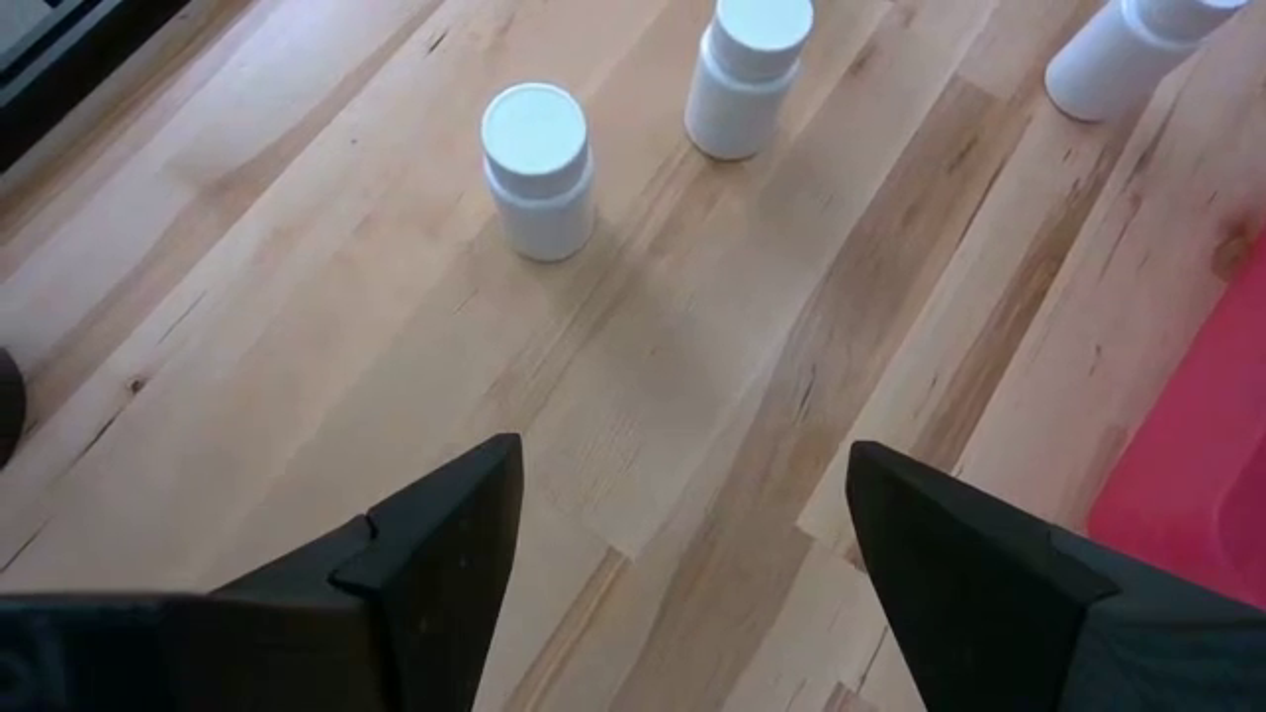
The camera sees the white cap @ (535, 131) at a depth of 21 cm.
The breadth of the white cap @ (535, 131) is about 3 cm.
The white bottle @ (723, 121) is at a depth of 27 cm.
